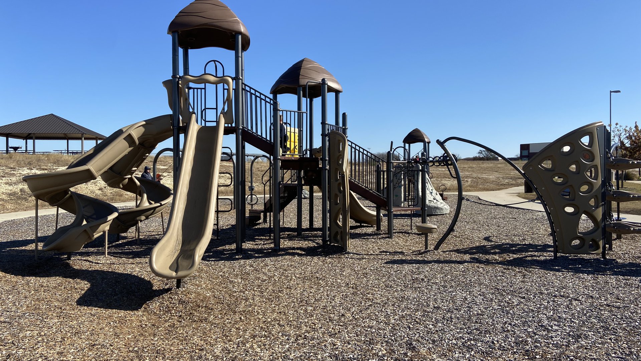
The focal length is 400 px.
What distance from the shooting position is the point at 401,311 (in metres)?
5.18

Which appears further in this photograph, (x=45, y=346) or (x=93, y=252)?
(x=93, y=252)

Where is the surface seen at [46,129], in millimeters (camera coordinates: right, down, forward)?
(-22506, -4205, 32938)

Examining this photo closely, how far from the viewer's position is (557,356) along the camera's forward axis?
393 centimetres

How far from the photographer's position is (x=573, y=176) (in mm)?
8289

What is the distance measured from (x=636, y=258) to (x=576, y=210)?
153 cm

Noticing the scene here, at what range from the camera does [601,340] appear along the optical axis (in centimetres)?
427

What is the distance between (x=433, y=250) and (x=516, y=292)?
3.31m

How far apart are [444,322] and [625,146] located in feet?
104

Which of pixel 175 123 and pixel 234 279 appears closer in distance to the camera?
pixel 234 279

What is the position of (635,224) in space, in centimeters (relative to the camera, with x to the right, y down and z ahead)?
(662, 91, 843)

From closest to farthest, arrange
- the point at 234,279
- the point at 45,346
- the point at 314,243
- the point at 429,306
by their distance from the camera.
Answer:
the point at 45,346, the point at 429,306, the point at 234,279, the point at 314,243

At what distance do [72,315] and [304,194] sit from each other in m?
18.6

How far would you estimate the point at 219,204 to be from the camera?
2255cm

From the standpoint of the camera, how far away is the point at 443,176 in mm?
45625

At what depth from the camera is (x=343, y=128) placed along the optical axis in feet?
35.1

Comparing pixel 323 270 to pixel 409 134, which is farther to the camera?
pixel 409 134

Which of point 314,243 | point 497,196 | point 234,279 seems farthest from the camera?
point 497,196

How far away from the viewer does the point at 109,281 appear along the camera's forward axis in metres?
6.41

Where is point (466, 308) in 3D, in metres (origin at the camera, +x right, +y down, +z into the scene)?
(1.91, 1.67, 5.25)

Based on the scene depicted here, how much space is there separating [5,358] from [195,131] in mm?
5236

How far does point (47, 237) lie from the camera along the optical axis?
36.6 ft

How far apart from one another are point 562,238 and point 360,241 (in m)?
4.53
